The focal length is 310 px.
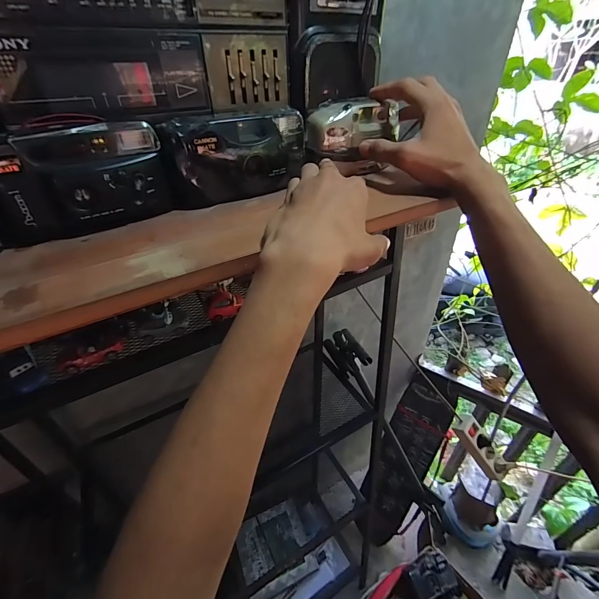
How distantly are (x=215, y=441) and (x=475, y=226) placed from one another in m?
0.279

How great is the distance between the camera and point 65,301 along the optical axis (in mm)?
192

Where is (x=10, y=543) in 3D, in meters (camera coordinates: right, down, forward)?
(-0.516, 0.436, 0.563)

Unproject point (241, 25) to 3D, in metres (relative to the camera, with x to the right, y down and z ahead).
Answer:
(-0.053, -0.250, 0.287)

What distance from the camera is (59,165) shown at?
0.227m

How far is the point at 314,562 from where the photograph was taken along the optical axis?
1046 millimetres

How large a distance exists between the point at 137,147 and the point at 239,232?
0.346 ft

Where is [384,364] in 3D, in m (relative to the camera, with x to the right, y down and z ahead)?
(0.160, 0.123, 0.596)

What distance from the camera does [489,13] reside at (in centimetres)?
61.6

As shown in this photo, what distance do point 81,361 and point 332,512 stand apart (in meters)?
1.526

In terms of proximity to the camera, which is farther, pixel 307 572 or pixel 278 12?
pixel 307 572

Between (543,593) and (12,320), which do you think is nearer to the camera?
(12,320)

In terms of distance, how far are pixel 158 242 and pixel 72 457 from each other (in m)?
0.632

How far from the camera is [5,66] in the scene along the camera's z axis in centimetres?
22.7

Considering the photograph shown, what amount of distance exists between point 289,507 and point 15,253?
1.272 metres

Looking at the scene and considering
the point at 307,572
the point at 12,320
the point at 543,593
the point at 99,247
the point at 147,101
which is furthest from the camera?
the point at 543,593

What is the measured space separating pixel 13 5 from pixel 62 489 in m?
0.767

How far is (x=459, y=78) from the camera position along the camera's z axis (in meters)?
0.658

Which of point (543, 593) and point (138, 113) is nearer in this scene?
point (138, 113)

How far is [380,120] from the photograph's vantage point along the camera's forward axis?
13.61 inches

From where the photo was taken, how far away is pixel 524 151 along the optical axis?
91.4 cm

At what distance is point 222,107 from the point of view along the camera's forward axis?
1.027 feet

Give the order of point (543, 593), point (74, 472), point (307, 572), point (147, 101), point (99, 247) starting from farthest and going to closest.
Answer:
point (543, 593)
point (307, 572)
point (74, 472)
point (147, 101)
point (99, 247)
